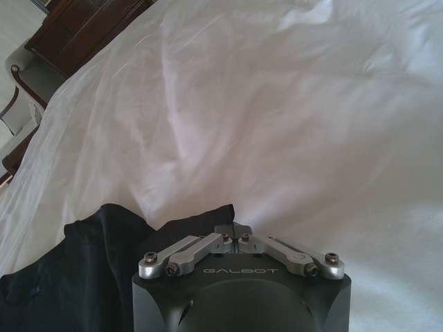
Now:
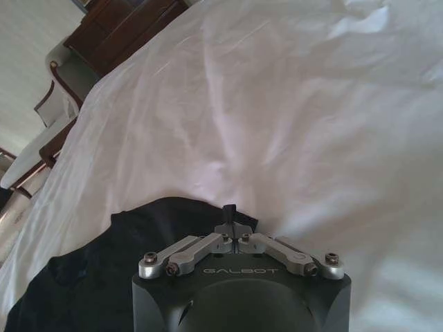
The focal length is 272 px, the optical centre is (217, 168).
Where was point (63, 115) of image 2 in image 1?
[30, 122]
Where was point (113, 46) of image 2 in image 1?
[79, 48]
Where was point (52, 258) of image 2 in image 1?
[3, 276]
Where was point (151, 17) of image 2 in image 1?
[117, 17]
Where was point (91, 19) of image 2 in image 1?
[53, 20]
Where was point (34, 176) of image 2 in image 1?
[3, 187]
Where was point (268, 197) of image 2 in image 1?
[217, 197]
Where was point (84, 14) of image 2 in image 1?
[45, 15]
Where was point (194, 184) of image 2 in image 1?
[148, 187]
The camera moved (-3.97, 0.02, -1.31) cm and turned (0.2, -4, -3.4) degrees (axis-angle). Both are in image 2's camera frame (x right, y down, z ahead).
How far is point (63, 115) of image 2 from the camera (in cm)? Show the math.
In image 1: (30, 122)
Lens distortion: small
Without the rotation = (30, 122) rotated by (-0.2, 4, 3.4) degrees = (60, 115)
Parallax in x = 60 - 63 = -3 px, too small to triangulate
Estimated depth ≈ 324.1 cm
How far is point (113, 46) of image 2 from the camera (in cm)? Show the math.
In image 1: (79, 48)
Lens distortion: small
Without the rotation = (79, 48) rotated by (-0.2, 4, 3.4) degrees = (109, 46)
Parallax in x = 109 - 113 = -4 px, too small to triangulate
Estimated depth ≈ 264.8 cm
